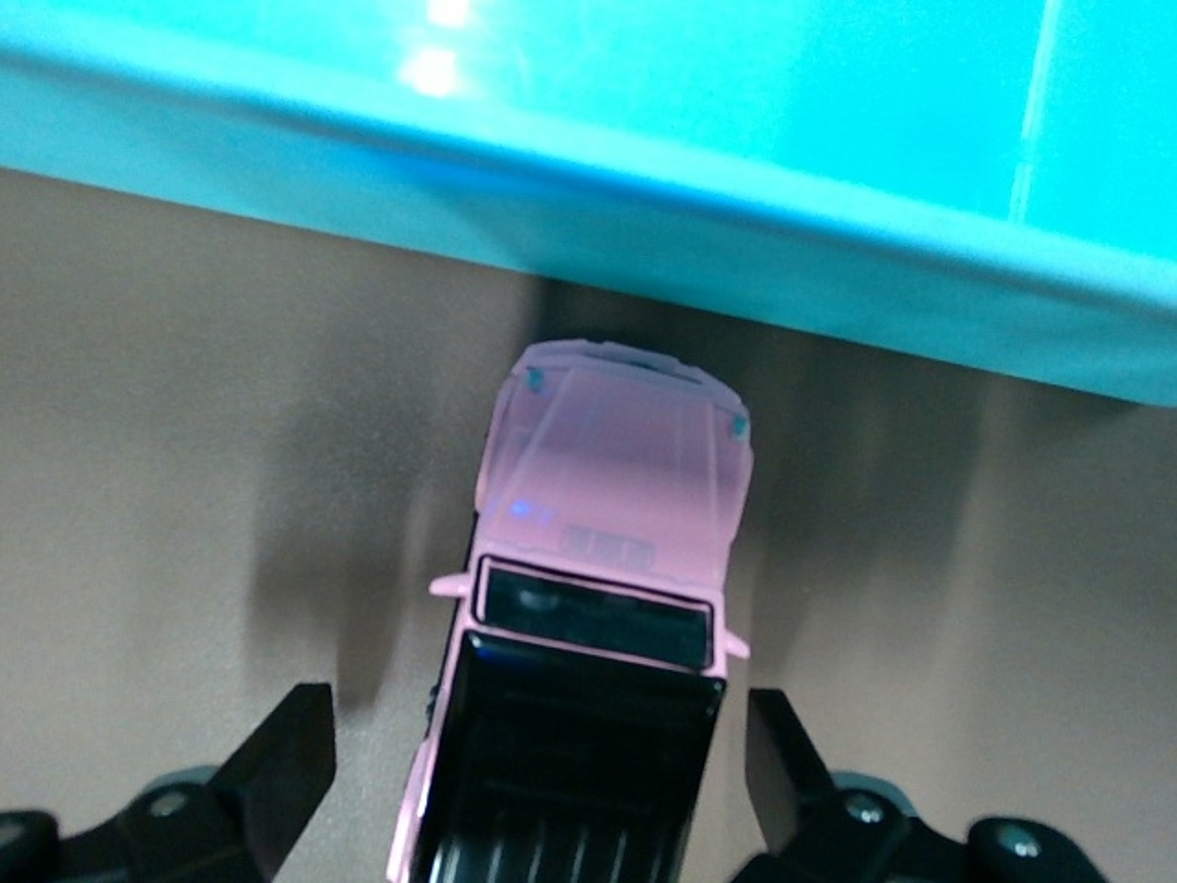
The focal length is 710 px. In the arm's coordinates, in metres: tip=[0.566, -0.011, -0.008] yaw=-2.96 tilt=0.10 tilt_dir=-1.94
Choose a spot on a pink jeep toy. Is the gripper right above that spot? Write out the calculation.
Pink jeep toy: at (558, 764)
Going straight down, the gripper lands at: (546, 703)
Gap right in the image ~ 0.002 m
Gap up in the image ~ 0.010 m (measured parallel to the ground, though from here the point appears below the landing spot)
Image right, in the arm's axes = (cos(yaw), sin(yaw)) = (cos(-2.96), sin(-2.96)) = (-0.984, -0.181)
Image up, in the arm's axes = (-sin(yaw), cos(yaw)) = (0.181, -0.984)
Move = gap right * image right + gap up * image up = 0.002 * (-0.984, -0.181) + 0.010 * (0.181, -0.984) = (0.000, -0.010) m
Target = tip + move = (0.566, -0.011) + (0.000, -0.010) = (0.566, -0.021) m
Distance to move = sqrt(0.000**2 + (-0.010)**2) = 0.010 m
Lined up (within 0.02 m)? 0.010 < 0.02, so yes
